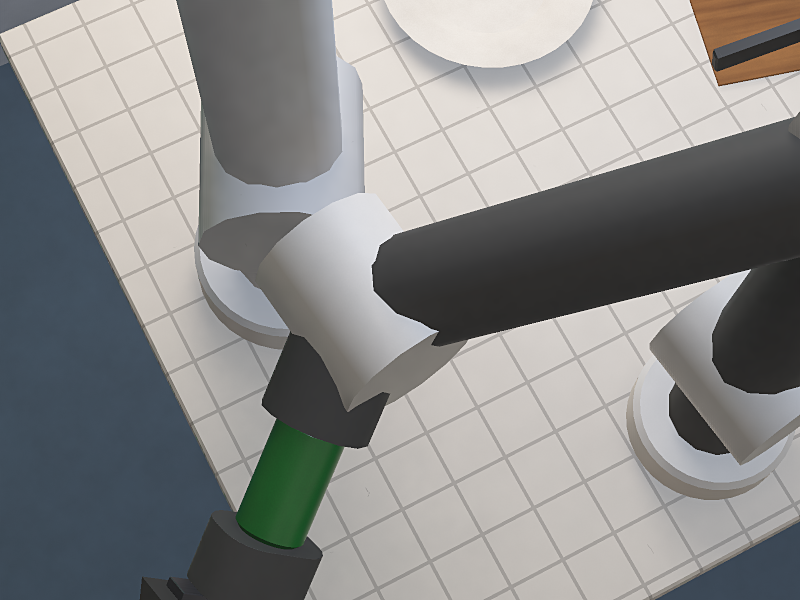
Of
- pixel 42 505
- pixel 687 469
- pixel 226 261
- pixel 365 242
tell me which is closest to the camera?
pixel 365 242

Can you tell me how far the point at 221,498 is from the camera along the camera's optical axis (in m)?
1.659

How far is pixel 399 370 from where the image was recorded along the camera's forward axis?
0.827 meters

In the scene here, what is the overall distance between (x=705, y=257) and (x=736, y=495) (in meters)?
0.355

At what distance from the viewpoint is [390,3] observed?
1.157 meters

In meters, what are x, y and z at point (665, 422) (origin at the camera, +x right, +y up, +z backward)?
(0.172, -0.079, -1.033)

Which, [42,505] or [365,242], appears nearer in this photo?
[365,242]

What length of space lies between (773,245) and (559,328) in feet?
1.235

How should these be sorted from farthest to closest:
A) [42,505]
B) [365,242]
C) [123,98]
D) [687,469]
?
1. [42,505]
2. [123,98]
3. [687,469]
4. [365,242]

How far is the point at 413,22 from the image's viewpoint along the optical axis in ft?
3.790

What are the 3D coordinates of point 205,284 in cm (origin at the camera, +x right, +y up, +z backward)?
(-12.9, 1.0, -105.8)

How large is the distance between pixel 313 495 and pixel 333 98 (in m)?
0.212

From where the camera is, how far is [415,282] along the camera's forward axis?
80.1cm

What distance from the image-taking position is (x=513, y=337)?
108.7 cm

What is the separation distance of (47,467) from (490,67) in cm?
76.0

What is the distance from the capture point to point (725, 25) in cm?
117.5

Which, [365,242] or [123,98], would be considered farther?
[123,98]

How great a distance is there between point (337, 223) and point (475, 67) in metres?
0.368

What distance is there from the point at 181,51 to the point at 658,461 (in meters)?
0.450

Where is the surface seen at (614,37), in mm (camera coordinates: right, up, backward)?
(158, 193, -1172)

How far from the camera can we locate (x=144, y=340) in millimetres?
1717

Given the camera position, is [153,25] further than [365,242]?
Yes

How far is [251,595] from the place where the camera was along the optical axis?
0.850 metres
